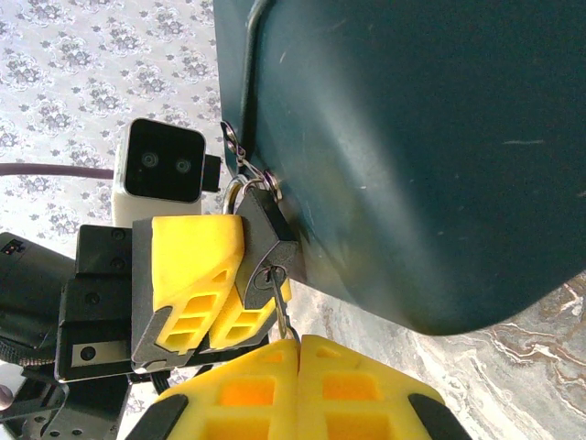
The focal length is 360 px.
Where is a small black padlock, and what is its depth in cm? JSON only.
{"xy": [271, 245], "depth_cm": 10.8}
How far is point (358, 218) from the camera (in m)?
0.065
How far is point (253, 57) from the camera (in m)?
0.074
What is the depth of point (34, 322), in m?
0.198
